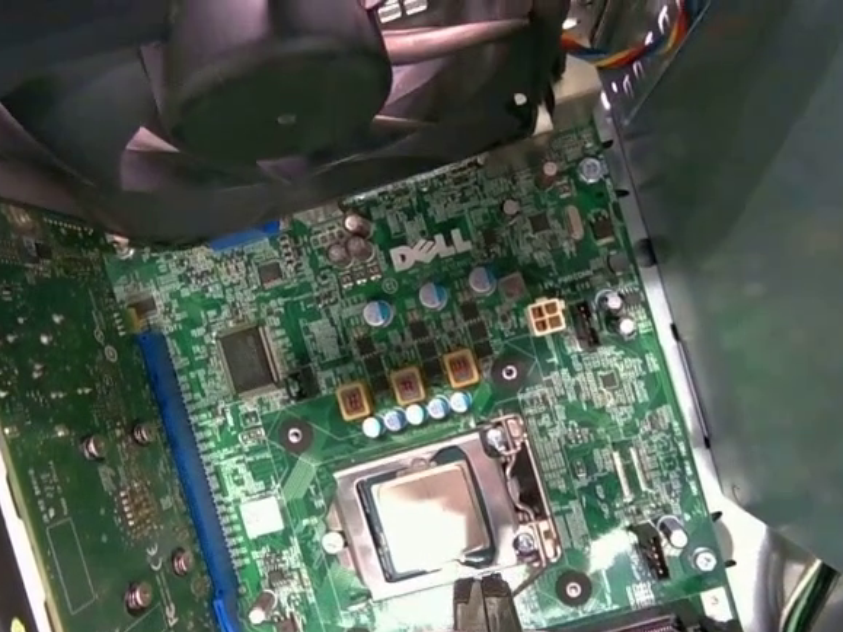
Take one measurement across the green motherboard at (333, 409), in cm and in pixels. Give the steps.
Physical size ≈ 18.0 cm
Endpoints: (9, 462), (661, 356)
Size in pixels = sqrt((661 - 9)^2 + (462 - 356)^2) = 661 px
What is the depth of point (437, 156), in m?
0.137
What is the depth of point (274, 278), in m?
0.194
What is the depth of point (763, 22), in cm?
10.2
